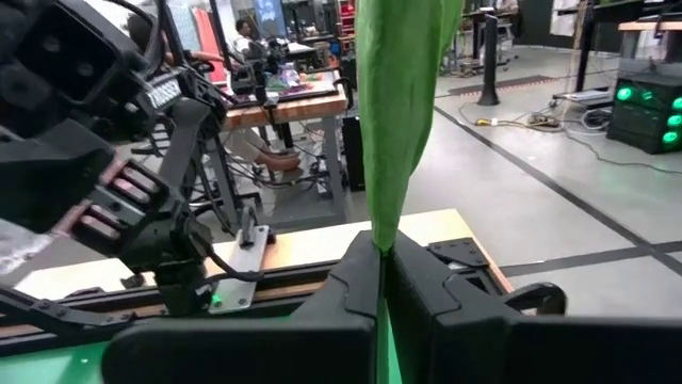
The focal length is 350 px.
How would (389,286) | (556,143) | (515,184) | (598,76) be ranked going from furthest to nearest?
(598,76), (556,143), (515,184), (389,286)

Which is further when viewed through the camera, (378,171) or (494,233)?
(494,233)

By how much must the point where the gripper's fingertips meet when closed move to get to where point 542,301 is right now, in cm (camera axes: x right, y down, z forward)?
(20.5, 9.9, 25.4)

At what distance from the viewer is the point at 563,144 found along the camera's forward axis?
278.3 cm

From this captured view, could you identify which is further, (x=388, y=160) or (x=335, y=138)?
(x=335, y=138)

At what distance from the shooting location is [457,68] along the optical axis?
18.739 ft

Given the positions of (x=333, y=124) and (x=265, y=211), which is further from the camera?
(x=265, y=211)

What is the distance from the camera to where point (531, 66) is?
4961mm

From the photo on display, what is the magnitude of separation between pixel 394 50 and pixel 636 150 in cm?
324.6

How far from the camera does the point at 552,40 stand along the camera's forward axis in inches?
186.93

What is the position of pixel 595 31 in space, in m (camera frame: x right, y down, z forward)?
(2.398, -1.494, 3.203)

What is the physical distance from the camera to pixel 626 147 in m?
2.569

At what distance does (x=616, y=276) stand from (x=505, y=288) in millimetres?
1495

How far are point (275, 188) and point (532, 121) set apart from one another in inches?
100.56

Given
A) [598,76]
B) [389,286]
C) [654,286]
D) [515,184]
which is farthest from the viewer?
[598,76]

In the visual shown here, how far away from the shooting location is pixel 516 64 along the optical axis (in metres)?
5.221

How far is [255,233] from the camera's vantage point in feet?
1.854

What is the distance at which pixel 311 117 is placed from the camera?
164.9 cm

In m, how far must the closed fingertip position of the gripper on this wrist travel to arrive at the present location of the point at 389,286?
0.029

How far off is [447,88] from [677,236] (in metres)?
3.859

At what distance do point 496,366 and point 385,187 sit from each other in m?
0.052

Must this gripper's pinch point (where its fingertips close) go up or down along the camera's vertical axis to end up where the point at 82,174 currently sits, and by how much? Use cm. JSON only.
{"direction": "up", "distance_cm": 2.7}

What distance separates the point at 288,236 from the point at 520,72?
5331 mm

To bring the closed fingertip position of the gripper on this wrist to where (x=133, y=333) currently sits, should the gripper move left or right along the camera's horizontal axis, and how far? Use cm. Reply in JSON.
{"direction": "left", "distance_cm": 3.1}

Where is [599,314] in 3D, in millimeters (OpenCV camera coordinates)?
(1004, 478, 1320)

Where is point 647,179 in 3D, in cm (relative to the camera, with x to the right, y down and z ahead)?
(190.6, -6.7, 211.4)

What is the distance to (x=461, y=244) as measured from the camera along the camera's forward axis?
0.470m
